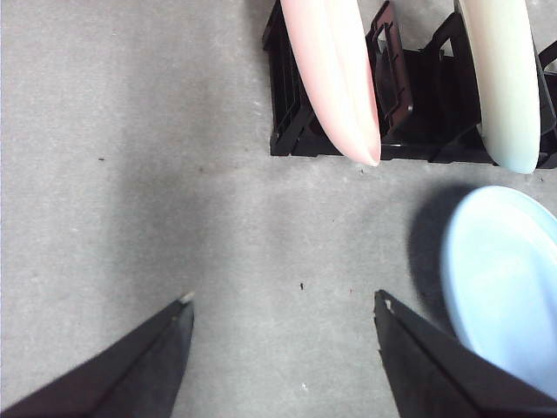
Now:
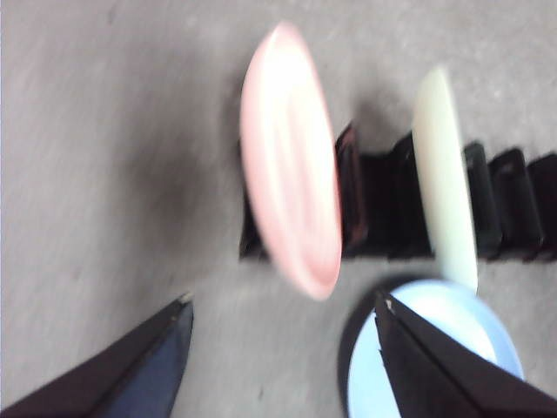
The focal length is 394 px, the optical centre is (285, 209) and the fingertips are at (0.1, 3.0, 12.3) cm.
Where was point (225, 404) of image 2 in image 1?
[264, 295]
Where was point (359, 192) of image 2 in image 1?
[401, 69]
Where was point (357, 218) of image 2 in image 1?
[398, 97]
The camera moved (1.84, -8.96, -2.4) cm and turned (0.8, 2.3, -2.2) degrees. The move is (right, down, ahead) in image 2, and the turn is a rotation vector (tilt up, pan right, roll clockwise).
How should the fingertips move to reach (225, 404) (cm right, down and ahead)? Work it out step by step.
Match in image 1: (264, 295)
Lens distortion: small
Without the rotation = (264, 295) rotated by (-0.8, -2.3, 2.2) degrees = (245, 300)
Disparity in y = 300 - 404 = -104 px
Pixels from centre = 300 - 209 = 91 px
Depth = (focal length * move down - pixels from centre * move ahead) / disparity = (394 * (-8.96) - 91 * (-2.4)) / (-104) = (-3530.24 - (-218.4)) / (-104) = -3311.84 / (-104) = 31.8 cm
Right of the camera: about -4.7 cm
Down from the camera: about 15.6 cm
Offset = (right, down, depth) - fingertips = (-4.7, 15.6, 31.8) - (0.1, 3.0, 12.3) = (-4.8, 12.6, 19.5) cm
Is that point where the fingertips would close? no
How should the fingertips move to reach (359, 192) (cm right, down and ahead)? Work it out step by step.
Match in image 1: (401, 69)
Lens distortion: small
Without the rotation = (401, 69) rotated by (-0.8, -2.3, 2.2) degrees = (389, 81)
Disparity in y = 81 - 192 = -111 px
Pixels from centre = 81 - 209 = -128 px
Depth = (focal length * move down - pixels from centre * move ahead) / disparity = (394 * (-8.96) - (-128) * (-2.4)) / (-111) = (-3530.24 - 307.2) / (-111) = -3837.44 / (-111) = 34.6 cm
Right of the camera = (x - centre x) * depth / focal length = (359 - 285) * 34.6 / 394 = 6.5 cm
Down from the camera = (y - centre y) * depth / focal length = (192 - 209) * 34.6 / 394 = -1.5 cm
Offset = (right, down, depth) - fingertips = (6.5, -1.5, 34.6) - (0.1, 3.0, 12.3) = (6.4, -4.5, 22.3) cm
Is that point where the fingertips would close? no
